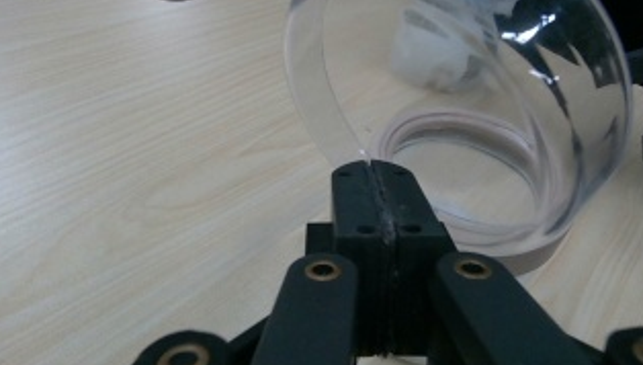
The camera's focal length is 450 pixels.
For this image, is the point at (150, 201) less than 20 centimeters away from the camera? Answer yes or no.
no
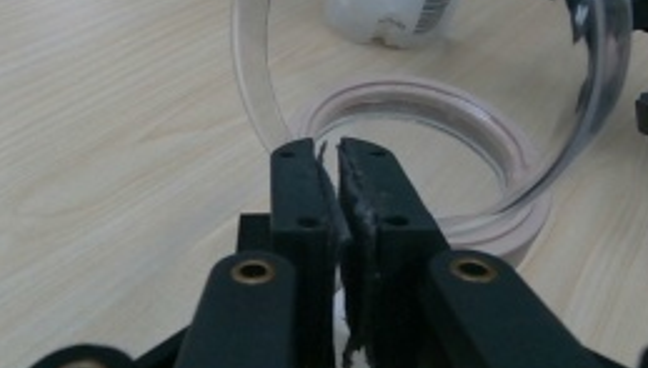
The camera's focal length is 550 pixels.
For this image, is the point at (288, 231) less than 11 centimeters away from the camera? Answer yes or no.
yes
